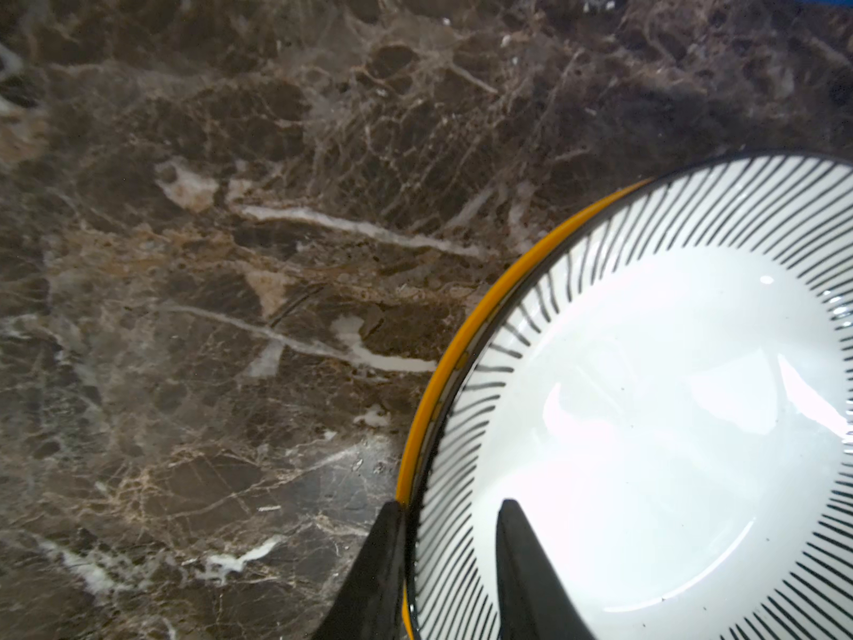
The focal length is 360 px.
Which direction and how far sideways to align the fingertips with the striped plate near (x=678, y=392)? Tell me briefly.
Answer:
8.4 cm right, roughly.
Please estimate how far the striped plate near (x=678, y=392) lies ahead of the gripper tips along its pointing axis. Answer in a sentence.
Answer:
It's 4.1 cm.
